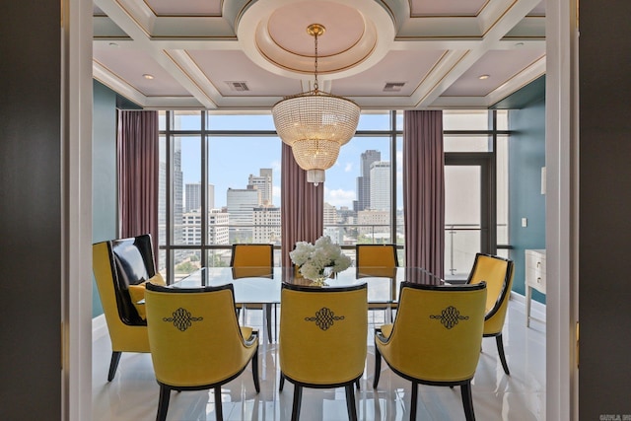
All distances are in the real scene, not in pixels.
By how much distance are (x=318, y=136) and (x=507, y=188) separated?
145 inches

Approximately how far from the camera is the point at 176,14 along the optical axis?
2.44m

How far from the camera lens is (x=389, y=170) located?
4738 millimetres

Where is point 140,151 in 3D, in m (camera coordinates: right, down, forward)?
(-2.60, -0.88, 4.55)

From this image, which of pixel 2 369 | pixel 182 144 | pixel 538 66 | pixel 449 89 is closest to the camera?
pixel 2 369

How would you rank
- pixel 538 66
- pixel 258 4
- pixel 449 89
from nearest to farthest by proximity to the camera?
pixel 258 4 < pixel 538 66 < pixel 449 89

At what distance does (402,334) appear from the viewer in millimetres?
1716

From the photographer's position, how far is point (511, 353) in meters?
2.88

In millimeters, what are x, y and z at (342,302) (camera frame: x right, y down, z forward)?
(143, 484, 1618)

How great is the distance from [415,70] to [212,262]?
3.84 metres

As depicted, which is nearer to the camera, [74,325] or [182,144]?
[74,325]

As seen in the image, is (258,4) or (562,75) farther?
(258,4)

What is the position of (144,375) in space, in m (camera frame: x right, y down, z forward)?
(-1.41, 1.36, 2.52)

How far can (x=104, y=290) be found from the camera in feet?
7.52

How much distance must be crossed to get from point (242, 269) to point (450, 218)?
10.9ft

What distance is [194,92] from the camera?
3654mm

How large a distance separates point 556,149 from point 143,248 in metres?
3.11

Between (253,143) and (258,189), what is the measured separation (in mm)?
725

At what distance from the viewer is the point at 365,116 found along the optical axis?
4.69 m

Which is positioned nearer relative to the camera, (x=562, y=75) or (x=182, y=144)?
(x=562, y=75)

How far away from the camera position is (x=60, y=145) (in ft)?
2.17

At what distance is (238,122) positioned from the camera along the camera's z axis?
4.76 metres

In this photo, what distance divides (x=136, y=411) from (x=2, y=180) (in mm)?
2098
